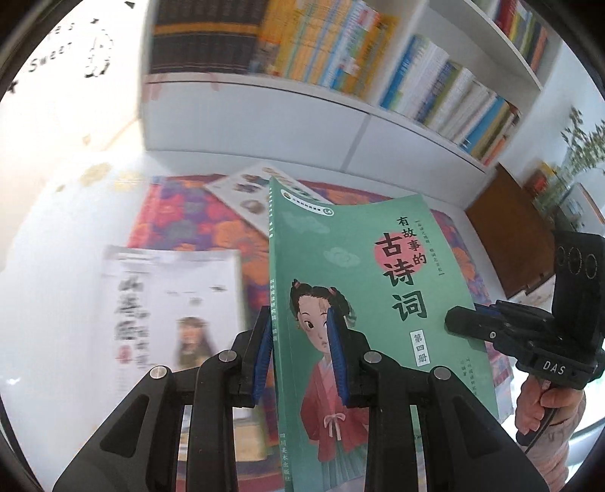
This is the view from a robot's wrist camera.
(1) Does the point at (170, 206) appear closer to the camera than the point at (375, 91) in this picture?
Solution: Yes.
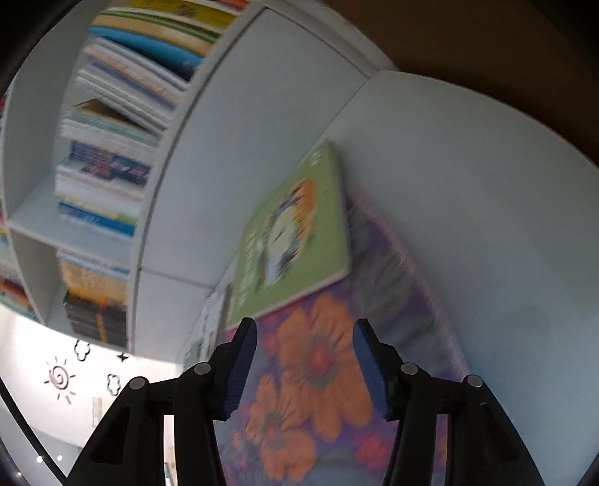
(2) Does the point at (326, 101) appear closer to the camera than the point at (492, 326) in this picture?
Solution: No.
